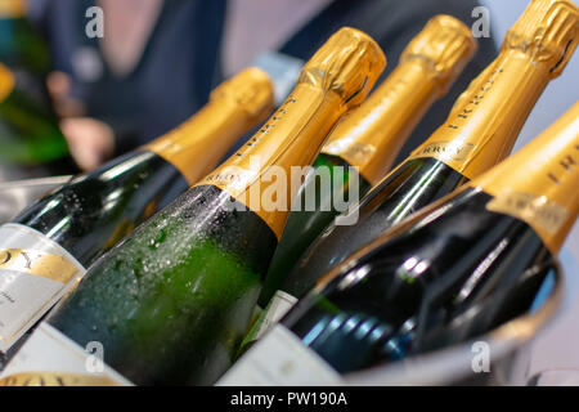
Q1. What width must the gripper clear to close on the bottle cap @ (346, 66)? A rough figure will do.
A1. ~3 cm

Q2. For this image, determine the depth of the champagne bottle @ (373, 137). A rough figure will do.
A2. ~38 cm

